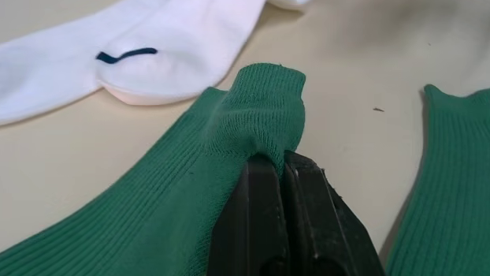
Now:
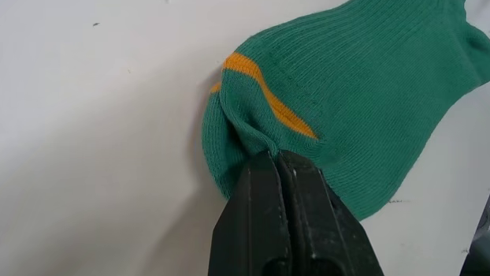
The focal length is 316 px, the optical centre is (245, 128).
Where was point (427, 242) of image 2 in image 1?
out of view
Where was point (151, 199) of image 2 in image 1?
out of view
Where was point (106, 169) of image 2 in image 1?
out of view
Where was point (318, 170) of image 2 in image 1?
on the gripper
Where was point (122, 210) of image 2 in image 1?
out of view
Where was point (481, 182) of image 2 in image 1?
out of view
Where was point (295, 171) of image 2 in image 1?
on the gripper
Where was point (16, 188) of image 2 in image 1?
out of view
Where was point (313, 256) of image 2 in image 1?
on the gripper
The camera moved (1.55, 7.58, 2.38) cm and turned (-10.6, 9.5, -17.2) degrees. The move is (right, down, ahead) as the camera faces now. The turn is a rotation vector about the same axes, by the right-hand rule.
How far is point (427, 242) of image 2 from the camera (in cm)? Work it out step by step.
Match in image 1: out of view, so can't triangulate
Depth ≈ 13.0 cm
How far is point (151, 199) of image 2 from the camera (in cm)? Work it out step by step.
Match in image 1: out of view, so can't triangulate
Depth ≈ 9.6 cm
